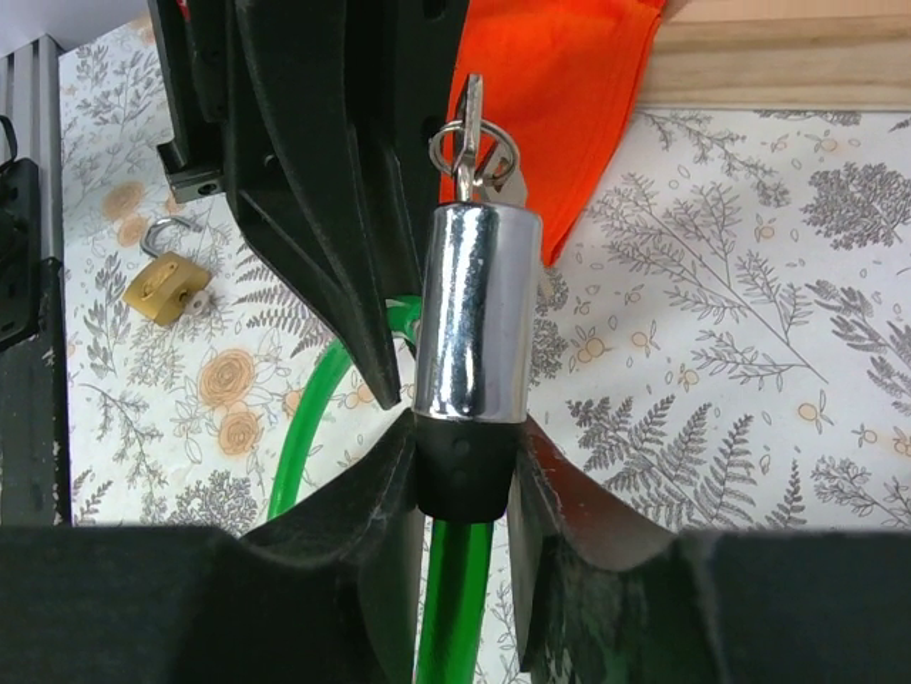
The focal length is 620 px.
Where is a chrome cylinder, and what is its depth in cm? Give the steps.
Position in the image: (483, 257)
Edge pixels: (468, 418), (488, 204)
Size in the image = sqrt((488 - 468)**2 + (418 - 204)**2) = 215 px
Actual size ~ 3.9 cm
Depth = focal length * actual size / size in the image = 620 * 3.9 / 215 = 11.2 cm
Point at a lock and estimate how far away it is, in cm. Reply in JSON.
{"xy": [172, 281], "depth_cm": 41.4}
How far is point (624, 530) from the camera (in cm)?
7.8
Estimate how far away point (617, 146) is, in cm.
39.5
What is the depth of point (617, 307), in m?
0.35
